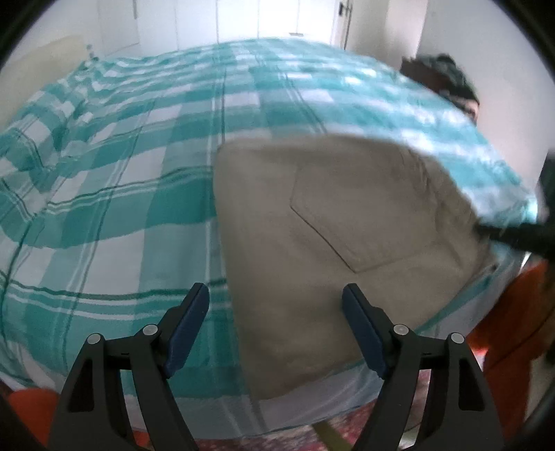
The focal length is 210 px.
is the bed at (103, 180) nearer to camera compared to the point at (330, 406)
no
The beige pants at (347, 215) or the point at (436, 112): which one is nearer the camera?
the beige pants at (347, 215)
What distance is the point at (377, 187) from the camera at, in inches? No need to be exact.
~7 in
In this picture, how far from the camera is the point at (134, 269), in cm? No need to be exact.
~18 cm
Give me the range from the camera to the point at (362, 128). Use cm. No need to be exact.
~34 cm
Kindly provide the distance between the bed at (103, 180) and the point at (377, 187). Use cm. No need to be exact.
~39 cm
